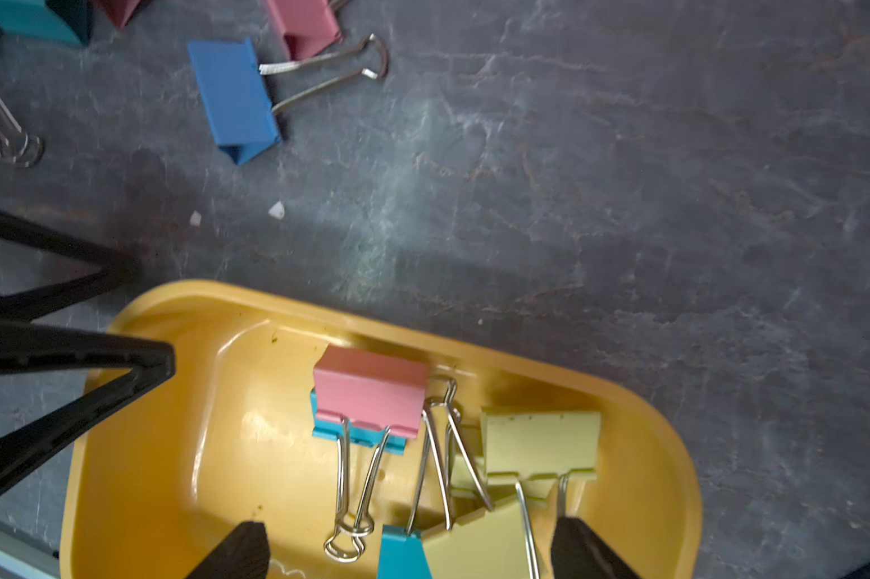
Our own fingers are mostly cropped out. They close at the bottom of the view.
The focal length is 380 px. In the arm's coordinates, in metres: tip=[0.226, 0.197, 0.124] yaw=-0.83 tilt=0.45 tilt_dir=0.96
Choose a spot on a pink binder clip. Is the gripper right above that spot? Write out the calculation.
Pink binder clip: at (369, 389)
Spot straight below the gripper: (428, 427)
Gap right in the picture ≈ -0.025 m
Gap up in the picture ≈ 0.024 m
Picture right, in the arm's axes = (cos(yaw), sin(yaw)) = (cos(-0.83), sin(-0.83)) = (0.675, -0.738)
Picture up, in the arm's axes = (-sin(yaw), cos(yaw)) = (0.738, 0.675)
Move = gap right · picture right + gap up · picture up = -0.025 · (0.675, -0.738) + 0.024 · (0.738, 0.675) = (0.001, 0.035) m
New position = tip + move = (0.226, 0.197) + (0.001, 0.035) = (0.227, 0.232) m
Distance to move = √(0.001² + 0.035²) = 0.035 m
Lined up (within 0.02 m)? 0.035 ≥ 0.02, so no
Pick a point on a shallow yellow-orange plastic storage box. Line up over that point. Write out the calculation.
Shallow yellow-orange plastic storage box: at (222, 476)
Spot straight below the gripper: (428, 427)
Gap right in the picture ≈ -0.119 m
Gap up in the picture ≈ -0.032 m
Picture right, in the arm's axes = (cos(yaw), sin(yaw)) = (cos(-0.83), sin(-0.83)) = (0.675, -0.738)
Picture up, in the arm's axes = (-sin(yaw), cos(yaw)) = (0.738, 0.675)
Move = gap right · picture right + gap up · picture up = -0.119 · (0.675, -0.738) + (-0.032) · (0.738, 0.675) = (-0.104, 0.066) m
New position = tip + move = (0.226, 0.197) + (-0.104, 0.066) = (0.122, 0.263) m
Distance to move = √((-0.104)² + 0.066²) = 0.123 m
Lined up already (within 0.02 m)? 0.123 ≥ 0.02, so no
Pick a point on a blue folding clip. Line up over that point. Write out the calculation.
Blue folding clip: at (235, 99)
Spot straight below the gripper: (428, 427)
Gap right in the picture ≈ -0.098 m
Gap up in the picture ≈ 0.159 m
Picture right, in the arm's axes = (cos(yaw), sin(yaw)) = (cos(-0.83), sin(-0.83)) = (0.675, -0.738)
Picture up, in the arm's axes = (-sin(yaw), cos(yaw)) = (0.738, 0.675)
Move = gap right · picture right + gap up · picture up = -0.098 · (0.675, -0.738) + 0.159 · (0.738, 0.675) = (0.051, 0.180) m
New position = tip + move = (0.226, 0.197) + (0.051, 0.180) = (0.277, 0.377) m
Distance to move = √(0.051² + 0.180²) = 0.187 m
Lined up already (within 0.02 m)? 0.187 ≥ 0.02, so no
